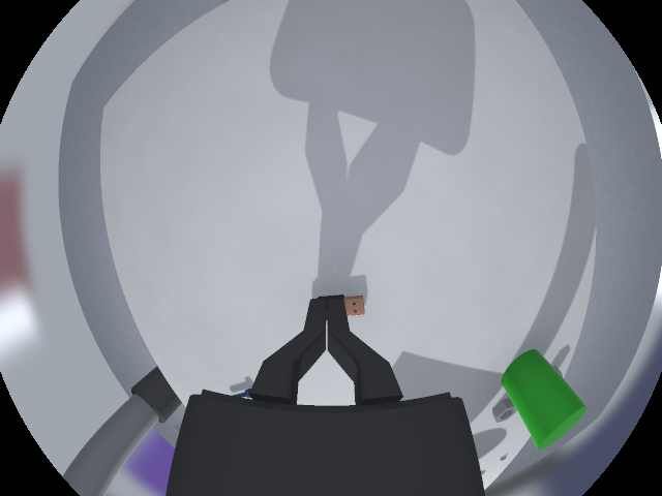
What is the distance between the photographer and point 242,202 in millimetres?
135

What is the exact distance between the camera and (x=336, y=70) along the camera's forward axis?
109 mm

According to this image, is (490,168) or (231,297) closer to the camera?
(490,168)

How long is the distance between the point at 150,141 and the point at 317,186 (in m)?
0.171

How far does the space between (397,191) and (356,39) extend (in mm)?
113

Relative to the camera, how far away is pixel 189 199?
14.1 centimetres

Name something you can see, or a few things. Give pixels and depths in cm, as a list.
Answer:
- nut (502, 408): 13.1 cm
- cylinder (525, 385): 10.0 cm

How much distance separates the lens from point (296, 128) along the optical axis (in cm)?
12.1

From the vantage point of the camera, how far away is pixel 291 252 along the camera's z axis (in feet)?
0.450

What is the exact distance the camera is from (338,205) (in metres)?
0.127

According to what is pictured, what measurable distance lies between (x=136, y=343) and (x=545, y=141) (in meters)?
2.812

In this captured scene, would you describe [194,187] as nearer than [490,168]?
No

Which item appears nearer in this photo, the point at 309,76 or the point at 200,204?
the point at 309,76

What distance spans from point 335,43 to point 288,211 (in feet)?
0.404

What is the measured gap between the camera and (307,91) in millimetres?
114

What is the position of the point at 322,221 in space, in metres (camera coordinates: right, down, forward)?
(-0.005, -0.016, 0.130)

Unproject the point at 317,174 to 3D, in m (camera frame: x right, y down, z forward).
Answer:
(-0.008, -0.044, 0.125)

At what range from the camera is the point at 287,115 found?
0.392 feet
